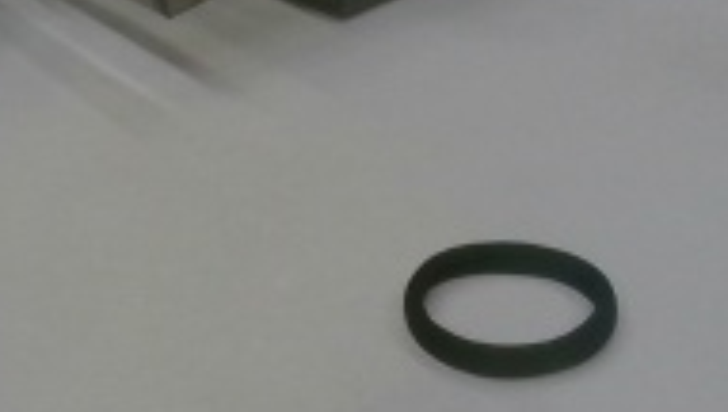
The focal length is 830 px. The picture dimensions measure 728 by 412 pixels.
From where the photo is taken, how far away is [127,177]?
0.26 metres

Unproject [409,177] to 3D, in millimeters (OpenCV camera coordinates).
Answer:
(13, -8, 259)

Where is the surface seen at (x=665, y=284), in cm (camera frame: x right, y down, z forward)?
(7.7, 2.1, 22.1)

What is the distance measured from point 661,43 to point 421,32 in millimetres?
90

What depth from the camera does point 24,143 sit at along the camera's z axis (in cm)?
27.5

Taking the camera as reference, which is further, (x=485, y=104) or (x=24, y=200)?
(x=485, y=104)

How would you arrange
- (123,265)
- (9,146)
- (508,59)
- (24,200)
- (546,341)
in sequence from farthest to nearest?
(508,59), (9,146), (24,200), (123,265), (546,341)

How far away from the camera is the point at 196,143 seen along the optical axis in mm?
275

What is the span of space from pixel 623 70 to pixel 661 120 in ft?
0.11

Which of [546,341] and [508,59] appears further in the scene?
[508,59]

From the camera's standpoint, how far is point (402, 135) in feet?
0.91

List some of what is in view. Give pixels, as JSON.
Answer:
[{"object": "ring", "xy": [508, 307]}]

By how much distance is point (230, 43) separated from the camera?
33.2cm

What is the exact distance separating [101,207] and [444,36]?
0.516 ft

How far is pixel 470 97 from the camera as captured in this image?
0.980ft

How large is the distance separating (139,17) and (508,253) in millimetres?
207

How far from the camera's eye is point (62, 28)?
34.4 cm

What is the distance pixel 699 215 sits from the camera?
0.803 feet
